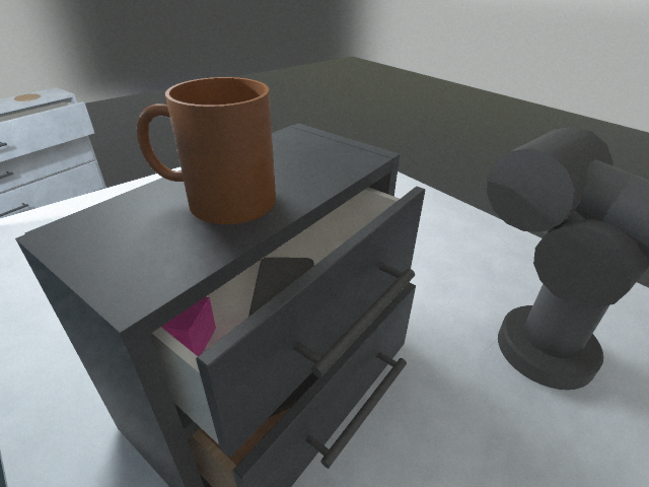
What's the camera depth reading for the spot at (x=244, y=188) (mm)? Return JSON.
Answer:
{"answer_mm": 340}
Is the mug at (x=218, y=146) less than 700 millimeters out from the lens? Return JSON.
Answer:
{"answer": true}
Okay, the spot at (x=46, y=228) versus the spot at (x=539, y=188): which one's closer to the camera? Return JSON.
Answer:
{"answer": "spot at (x=46, y=228)"}
